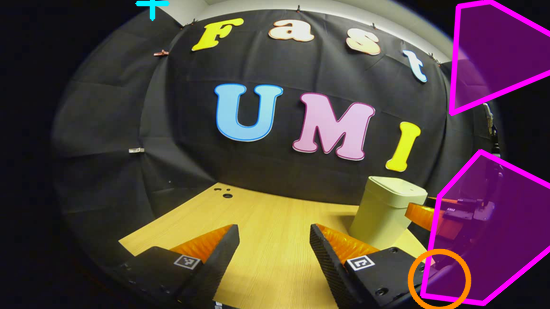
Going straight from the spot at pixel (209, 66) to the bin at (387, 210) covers 40.6 inches.
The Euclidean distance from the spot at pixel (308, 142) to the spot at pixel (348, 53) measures 23.1 inches.
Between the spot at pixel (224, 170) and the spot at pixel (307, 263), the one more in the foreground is the spot at pixel (307, 263).
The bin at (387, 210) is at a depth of 12.5 inches.
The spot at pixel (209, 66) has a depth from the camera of 25.0 inches.
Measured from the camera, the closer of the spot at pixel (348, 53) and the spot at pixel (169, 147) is the spot at pixel (348, 53).
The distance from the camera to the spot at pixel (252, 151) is 29.1 inches.
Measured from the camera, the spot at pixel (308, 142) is 27.1 inches away.
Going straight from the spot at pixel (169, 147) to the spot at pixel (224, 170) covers 14.3 inches.
